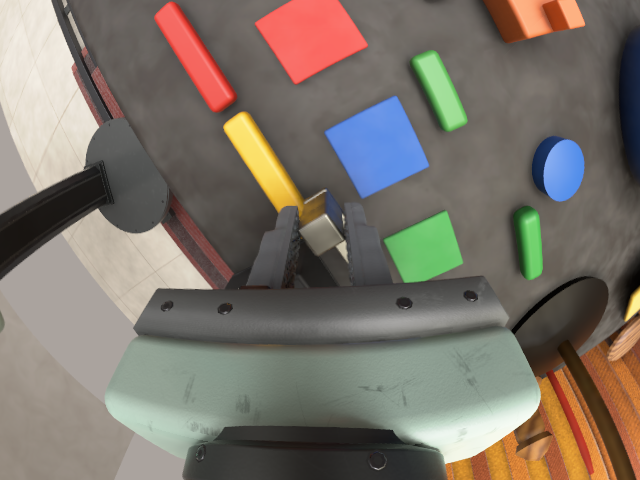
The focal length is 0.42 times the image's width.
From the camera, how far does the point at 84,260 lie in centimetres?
125.1

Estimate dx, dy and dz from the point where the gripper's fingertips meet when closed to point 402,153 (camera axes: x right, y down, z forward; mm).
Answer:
(60, -51, 23)

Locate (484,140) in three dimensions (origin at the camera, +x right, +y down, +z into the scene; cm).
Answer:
(13.0, -7.9, 17.7)

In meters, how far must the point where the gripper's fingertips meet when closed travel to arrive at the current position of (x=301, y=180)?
0.06

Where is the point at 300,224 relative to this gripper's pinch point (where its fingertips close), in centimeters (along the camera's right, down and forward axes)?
(-1.2, 0.4, -1.4)

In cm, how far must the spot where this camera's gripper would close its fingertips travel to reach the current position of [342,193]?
5.4

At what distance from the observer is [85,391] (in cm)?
258.2

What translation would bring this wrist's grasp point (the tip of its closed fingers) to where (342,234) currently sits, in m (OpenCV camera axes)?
(0.011, 0.010, -0.017)

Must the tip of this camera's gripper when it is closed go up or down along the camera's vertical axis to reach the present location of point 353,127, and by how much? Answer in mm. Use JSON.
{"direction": "up", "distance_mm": 67}

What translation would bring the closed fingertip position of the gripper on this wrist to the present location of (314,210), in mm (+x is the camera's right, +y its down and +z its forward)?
(-4, -4, -8)

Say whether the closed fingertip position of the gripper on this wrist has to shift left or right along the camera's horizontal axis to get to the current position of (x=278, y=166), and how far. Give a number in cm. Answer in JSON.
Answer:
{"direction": "left", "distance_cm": 3.1}

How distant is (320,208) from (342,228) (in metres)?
0.02

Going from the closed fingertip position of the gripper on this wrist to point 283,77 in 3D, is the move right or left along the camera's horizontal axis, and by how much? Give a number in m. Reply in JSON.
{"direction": "left", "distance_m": 0.027}

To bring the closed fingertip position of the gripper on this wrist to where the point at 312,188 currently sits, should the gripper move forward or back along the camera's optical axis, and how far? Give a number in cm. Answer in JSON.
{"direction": "forward", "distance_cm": 4.6}

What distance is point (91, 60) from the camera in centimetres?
69.0

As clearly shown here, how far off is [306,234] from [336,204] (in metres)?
0.04

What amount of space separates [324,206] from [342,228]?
1.6 cm

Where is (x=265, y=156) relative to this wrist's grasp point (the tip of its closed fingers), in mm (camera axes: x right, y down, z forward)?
(-40, -47, 22)

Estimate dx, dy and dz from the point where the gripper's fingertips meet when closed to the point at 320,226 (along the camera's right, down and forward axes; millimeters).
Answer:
(-1, 6, -21)

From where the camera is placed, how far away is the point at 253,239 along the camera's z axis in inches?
9.26
